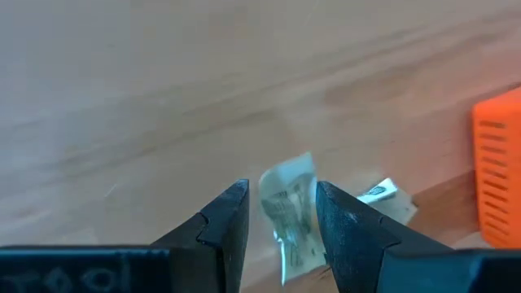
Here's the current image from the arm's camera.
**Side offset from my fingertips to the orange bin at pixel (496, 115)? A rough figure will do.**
11 cm right

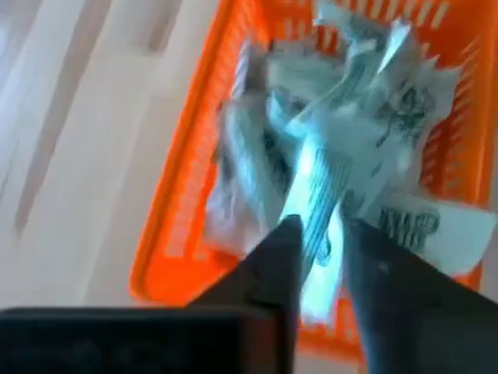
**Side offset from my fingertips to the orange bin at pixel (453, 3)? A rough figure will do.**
6 cm right

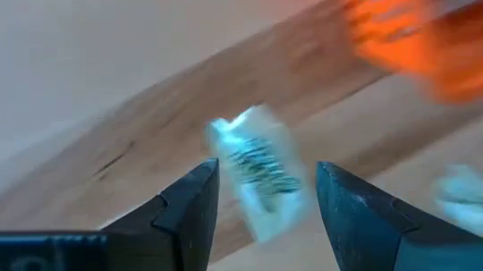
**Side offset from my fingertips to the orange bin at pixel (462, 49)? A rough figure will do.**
7 cm right

